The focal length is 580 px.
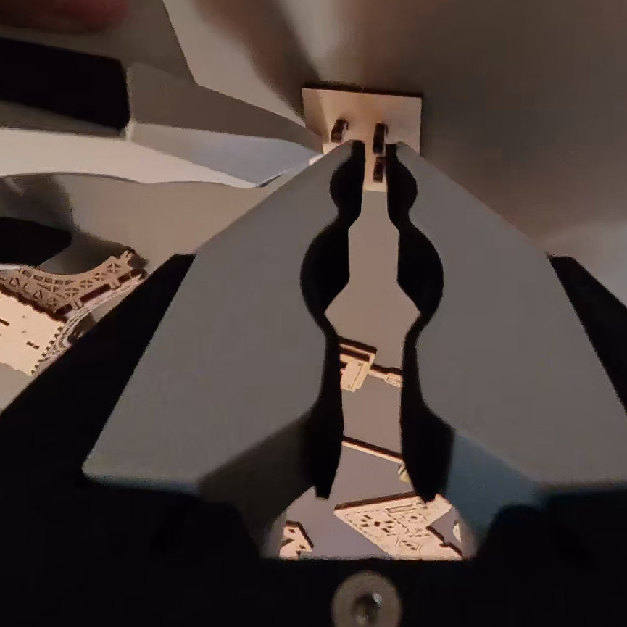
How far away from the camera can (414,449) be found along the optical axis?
7.8cm

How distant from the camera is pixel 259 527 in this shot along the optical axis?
3.14 inches

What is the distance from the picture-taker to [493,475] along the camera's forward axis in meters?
0.069

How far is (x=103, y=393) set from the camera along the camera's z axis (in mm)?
80

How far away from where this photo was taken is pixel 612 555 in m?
0.060

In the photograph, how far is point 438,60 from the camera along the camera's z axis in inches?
5.24

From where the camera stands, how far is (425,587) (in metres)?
0.056

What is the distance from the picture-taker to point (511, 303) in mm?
86
